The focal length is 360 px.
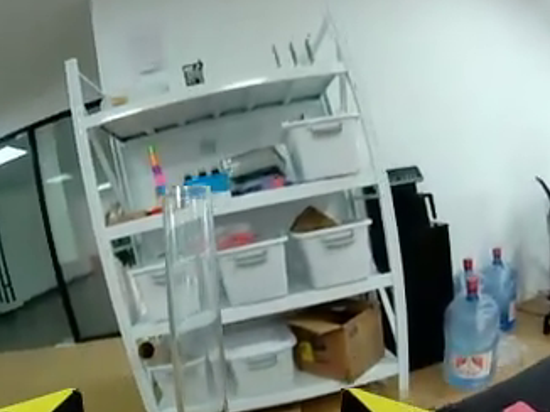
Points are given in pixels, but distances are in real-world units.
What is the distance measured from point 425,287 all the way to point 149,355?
50.71 inches

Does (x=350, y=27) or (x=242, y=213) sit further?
(x=350, y=27)

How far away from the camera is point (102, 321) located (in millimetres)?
3001

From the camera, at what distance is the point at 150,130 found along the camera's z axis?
172.2 cm

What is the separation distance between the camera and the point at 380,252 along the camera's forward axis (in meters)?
1.63

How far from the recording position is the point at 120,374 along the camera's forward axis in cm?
210.3

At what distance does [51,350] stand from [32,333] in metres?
0.40

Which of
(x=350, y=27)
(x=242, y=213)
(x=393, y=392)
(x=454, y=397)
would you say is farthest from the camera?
(x=350, y=27)

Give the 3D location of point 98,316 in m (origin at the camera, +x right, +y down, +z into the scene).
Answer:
(-1.682, 1.029, 3.000)

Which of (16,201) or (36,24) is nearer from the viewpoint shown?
(36,24)

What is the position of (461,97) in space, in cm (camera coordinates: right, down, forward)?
(118.9, -72.8, 197.6)

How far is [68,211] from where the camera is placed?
298.6 cm

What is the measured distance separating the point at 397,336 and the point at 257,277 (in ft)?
2.24

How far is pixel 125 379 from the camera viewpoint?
2.03 meters

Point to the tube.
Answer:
[198,333]

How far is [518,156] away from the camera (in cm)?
201.2

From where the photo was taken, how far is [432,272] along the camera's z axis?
1.58 meters

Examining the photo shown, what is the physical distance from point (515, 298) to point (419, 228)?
0.87 meters
